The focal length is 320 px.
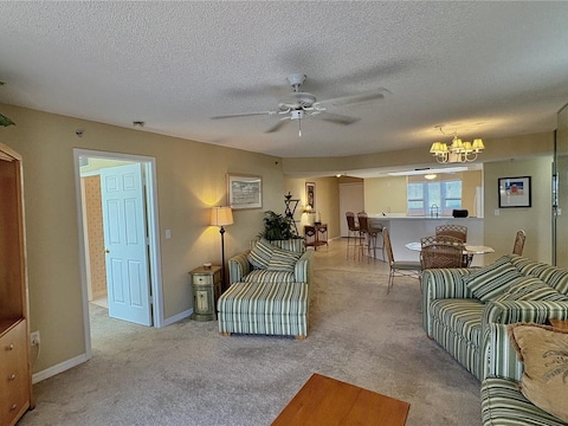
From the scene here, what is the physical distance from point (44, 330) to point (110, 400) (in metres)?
0.99

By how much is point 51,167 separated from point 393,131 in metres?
4.08

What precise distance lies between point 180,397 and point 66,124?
8.80ft

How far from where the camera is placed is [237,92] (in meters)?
2.60

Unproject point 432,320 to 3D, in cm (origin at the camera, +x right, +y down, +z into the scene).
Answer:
(150, 110, 337)

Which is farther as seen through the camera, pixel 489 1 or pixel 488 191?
pixel 488 191

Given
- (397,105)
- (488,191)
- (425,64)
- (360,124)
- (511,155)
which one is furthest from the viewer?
(488,191)

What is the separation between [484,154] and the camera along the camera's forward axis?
544 cm

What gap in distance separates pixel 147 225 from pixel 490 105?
4.01 meters

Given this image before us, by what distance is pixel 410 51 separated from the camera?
2.05m

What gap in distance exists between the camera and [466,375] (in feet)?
9.01

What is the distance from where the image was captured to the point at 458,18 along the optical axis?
1.70 m

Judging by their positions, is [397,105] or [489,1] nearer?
[489,1]

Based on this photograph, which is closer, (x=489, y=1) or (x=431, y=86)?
(x=489, y=1)

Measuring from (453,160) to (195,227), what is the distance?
3.80 m

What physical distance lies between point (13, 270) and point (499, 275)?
415 cm

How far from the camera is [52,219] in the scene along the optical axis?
2.78m

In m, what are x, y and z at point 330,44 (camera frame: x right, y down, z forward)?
(0.27, -0.99, 1.88)

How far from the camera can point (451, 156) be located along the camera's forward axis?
4.70 m

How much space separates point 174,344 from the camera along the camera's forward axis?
10.9 ft

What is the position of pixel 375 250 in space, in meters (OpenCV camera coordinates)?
(2.25, 0.93, 8.09)

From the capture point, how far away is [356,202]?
39.6 feet

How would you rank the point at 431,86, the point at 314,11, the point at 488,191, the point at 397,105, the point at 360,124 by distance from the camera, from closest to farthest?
the point at 314,11
the point at 431,86
the point at 397,105
the point at 360,124
the point at 488,191
